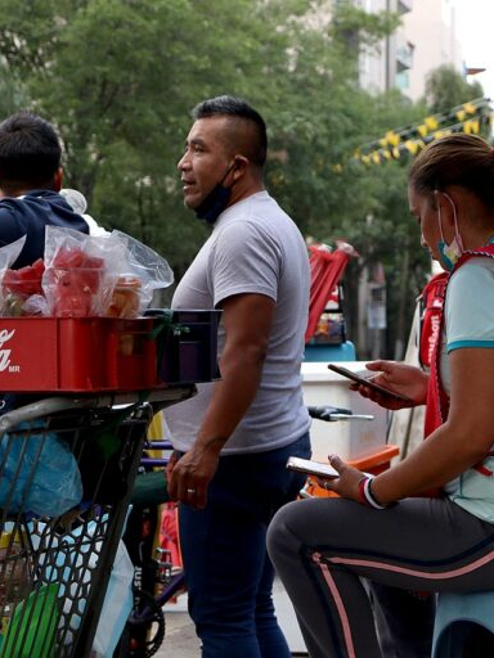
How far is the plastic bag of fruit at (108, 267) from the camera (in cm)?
268.8
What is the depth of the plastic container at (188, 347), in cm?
305.9
